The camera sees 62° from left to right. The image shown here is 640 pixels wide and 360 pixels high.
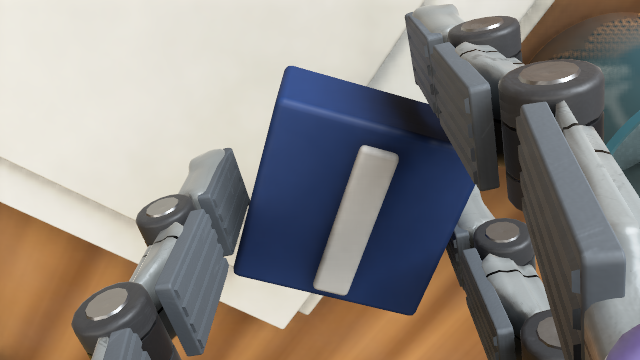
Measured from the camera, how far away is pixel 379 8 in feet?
0.686

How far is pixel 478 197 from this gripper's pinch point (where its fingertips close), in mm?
45

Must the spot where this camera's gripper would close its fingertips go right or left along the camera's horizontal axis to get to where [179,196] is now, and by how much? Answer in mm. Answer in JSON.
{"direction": "left", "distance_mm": 40}

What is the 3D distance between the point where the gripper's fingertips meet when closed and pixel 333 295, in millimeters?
31

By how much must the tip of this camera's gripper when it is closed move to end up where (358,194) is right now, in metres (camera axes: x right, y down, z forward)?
(0.006, 0.002, -0.017)

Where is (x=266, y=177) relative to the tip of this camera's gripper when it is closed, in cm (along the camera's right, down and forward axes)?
(-1.7, -0.2, -1.4)

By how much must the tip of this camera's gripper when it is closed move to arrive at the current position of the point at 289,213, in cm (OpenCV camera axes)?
(-1.1, 0.7, -0.9)

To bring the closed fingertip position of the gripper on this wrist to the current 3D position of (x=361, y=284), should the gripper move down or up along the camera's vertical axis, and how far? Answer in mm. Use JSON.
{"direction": "down", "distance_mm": 27}

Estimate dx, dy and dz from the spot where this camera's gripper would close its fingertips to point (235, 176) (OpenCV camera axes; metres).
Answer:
(-0.029, -0.003, 0.013)

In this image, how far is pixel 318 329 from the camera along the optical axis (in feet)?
1.079

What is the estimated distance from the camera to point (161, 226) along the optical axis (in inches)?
5.08

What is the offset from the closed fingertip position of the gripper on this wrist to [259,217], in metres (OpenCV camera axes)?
(-0.019, 0.008, -0.009)

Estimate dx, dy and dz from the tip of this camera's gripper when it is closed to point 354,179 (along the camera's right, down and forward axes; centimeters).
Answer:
(0.5, -0.2, -1.8)

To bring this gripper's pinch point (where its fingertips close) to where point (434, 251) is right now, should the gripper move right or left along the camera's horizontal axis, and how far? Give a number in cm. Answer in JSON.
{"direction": "right", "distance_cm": 2.7}

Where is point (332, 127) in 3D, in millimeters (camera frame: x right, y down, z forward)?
(3, -13, 127)

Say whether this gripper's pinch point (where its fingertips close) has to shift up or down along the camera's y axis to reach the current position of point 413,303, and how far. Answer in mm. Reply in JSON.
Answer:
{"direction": "down", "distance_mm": 33}

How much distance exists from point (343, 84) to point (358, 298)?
6.0 centimetres

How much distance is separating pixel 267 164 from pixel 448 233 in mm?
51

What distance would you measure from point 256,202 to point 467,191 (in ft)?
0.176

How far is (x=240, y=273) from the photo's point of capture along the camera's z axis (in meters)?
0.147
